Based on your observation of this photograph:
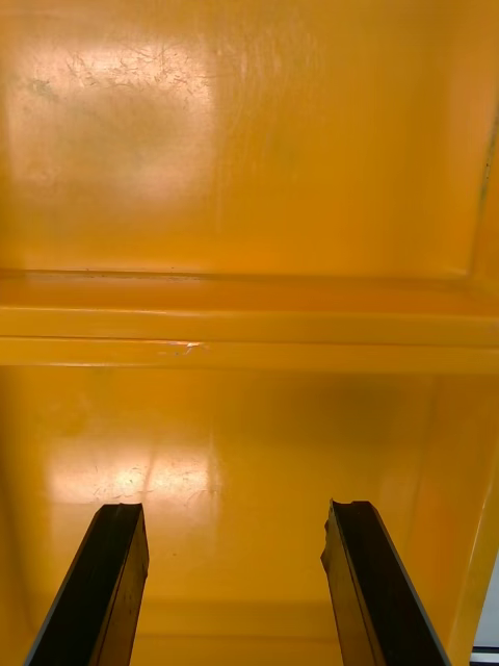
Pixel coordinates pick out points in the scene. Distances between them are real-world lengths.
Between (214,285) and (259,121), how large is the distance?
0.308 ft

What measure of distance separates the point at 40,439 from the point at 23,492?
0.160 ft

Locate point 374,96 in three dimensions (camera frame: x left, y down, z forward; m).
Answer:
(-0.073, -0.123, 0.220)

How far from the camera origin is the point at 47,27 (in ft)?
0.694

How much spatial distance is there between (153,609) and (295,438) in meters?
0.194

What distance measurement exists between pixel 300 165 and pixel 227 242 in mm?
60

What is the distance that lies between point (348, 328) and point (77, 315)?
128mm

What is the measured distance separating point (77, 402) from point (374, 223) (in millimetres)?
222

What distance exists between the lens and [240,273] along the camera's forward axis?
0.812 feet

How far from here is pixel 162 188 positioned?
235mm

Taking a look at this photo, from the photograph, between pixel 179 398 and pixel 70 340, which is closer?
pixel 70 340

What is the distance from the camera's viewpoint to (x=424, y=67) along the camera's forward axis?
0.215m

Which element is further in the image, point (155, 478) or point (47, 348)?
point (155, 478)

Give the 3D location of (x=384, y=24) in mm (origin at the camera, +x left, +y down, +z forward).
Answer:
(-75, -155, 210)

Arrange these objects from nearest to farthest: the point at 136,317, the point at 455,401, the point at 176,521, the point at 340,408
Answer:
the point at 136,317, the point at 455,401, the point at 340,408, the point at 176,521

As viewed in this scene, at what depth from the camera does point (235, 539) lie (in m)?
0.307

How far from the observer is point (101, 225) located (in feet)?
0.791

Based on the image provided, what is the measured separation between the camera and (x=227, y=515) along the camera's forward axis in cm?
30.1

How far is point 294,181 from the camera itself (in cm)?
23.3

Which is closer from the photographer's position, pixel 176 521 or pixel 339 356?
pixel 339 356

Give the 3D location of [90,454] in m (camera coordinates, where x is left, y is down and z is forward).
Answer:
(0.104, 0.092, 0.286)

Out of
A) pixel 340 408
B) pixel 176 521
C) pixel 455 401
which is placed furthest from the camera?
pixel 176 521

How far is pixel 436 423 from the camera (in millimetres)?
270
